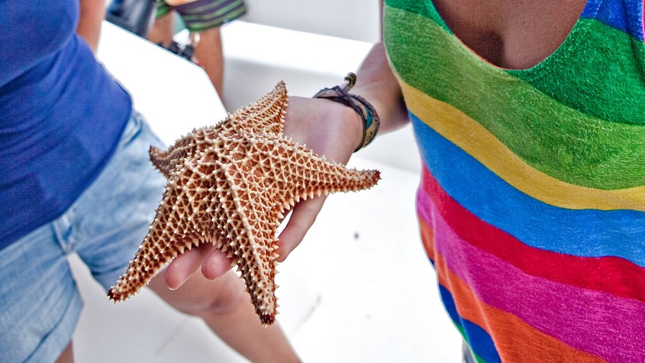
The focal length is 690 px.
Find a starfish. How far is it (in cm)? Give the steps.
Pixel: (235, 196)
Endpoints: (110, 297), (303, 146)
Span in the image = √((303 − 110)² + (297 − 146)²) = 245 px
True span ≈ 18.3 cm
Depth = focal length × true span ÷ span in the image = 690 × 18.3 ÷ 245 = 51.5 cm
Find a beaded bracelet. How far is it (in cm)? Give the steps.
Pixel: (356, 106)
Endpoints: (337, 86), (375, 136)
Span in the image = √((375 − 337)² + (136 − 86)²) = 63 px
True span ≈ 5.5 cm
Depth = focal length × true span ÷ span in the image = 690 × 5.5 ÷ 63 = 60.2 cm
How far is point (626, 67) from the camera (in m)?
0.378
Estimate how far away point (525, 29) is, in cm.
43.1
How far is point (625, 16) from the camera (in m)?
0.369
